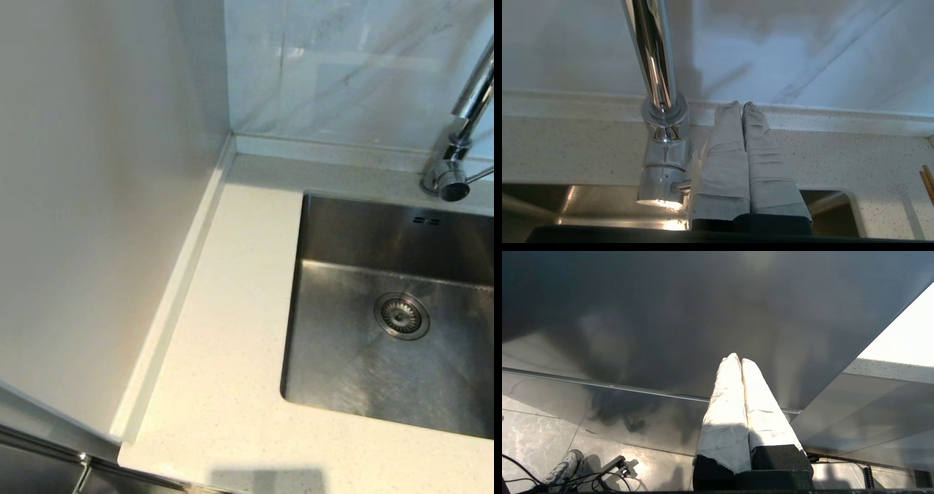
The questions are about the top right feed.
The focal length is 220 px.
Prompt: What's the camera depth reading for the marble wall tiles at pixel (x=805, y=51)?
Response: 0.234 meters

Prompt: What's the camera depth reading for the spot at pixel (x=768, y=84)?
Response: 0.279 meters

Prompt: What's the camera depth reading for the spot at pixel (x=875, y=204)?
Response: 0.304 meters

